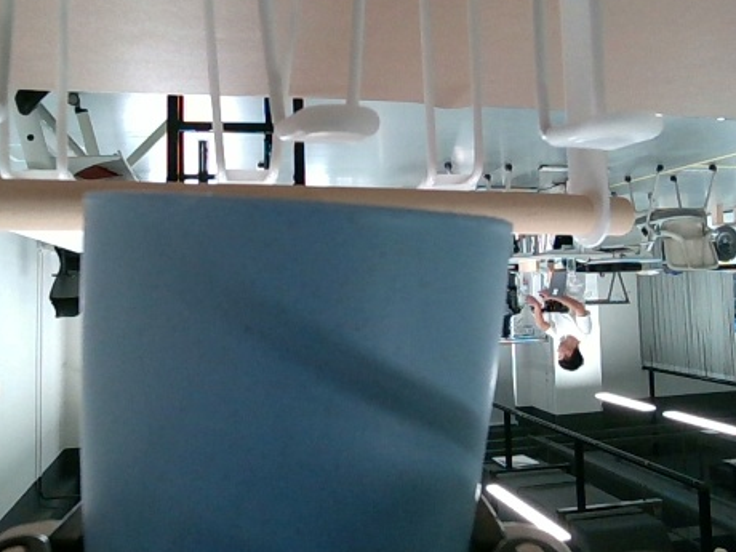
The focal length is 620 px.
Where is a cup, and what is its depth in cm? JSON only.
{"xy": [288, 400], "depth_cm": 8.9}
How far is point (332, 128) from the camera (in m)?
0.13
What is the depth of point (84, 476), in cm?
10.7
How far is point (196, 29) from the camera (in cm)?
45.3
